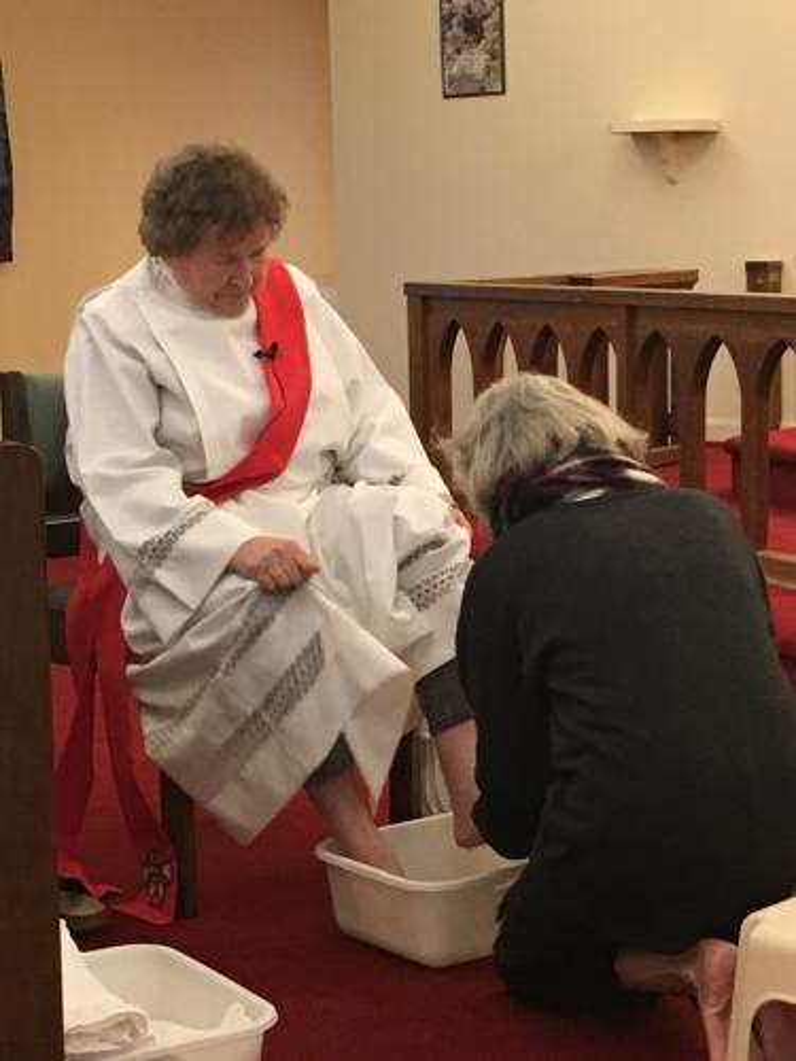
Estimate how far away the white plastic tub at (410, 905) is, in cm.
340.4
